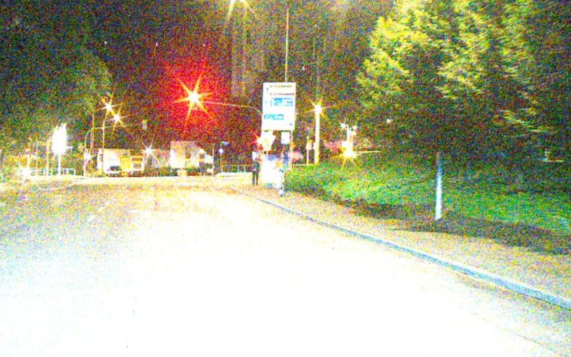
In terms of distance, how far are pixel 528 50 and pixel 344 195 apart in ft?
81.0

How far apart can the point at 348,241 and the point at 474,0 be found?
6.06 meters

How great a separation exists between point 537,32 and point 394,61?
968 cm

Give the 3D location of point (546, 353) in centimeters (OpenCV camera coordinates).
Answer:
(222, 142, 987)

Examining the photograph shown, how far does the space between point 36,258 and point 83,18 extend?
46.3m

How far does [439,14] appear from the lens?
27.8 meters

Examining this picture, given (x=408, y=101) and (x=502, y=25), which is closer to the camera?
(x=502, y=25)

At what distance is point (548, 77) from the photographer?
20.1 m

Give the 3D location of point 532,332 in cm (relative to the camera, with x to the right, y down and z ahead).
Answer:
(238, 141, 1118)

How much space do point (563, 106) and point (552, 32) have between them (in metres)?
1.73

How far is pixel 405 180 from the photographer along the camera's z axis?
40.3 metres

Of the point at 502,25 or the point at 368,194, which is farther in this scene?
the point at 368,194

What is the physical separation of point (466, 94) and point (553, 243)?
16.0 feet

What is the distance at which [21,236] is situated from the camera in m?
22.0

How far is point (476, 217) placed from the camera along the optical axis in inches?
1118

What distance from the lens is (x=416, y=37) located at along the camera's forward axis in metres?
28.1

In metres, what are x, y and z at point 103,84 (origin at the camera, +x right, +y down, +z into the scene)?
(-10.18, -5.03, 62.61)

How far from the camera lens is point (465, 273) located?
1741cm

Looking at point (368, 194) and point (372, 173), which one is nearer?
point (368, 194)

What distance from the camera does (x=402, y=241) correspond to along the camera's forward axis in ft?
74.8

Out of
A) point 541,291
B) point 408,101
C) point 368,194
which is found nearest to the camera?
point 541,291

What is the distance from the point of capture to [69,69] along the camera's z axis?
59.9m

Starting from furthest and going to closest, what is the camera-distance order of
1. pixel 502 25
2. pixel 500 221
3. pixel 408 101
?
1. pixel 408 101
2. pixel 500 221
3. pixel 502 25
